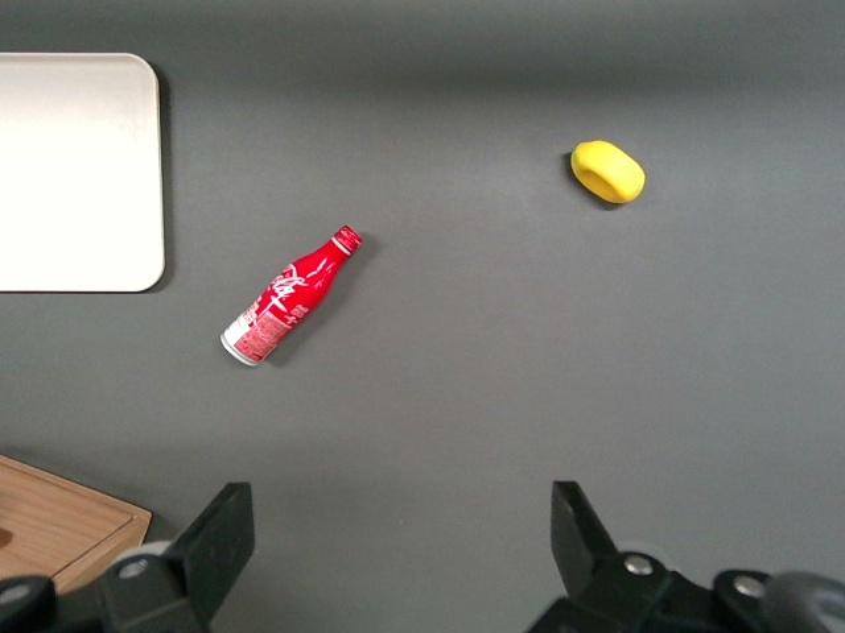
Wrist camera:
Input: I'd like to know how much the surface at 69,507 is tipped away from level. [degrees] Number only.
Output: 74
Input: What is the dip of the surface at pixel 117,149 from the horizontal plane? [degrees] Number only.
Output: 2
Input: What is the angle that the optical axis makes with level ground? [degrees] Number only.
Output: 87
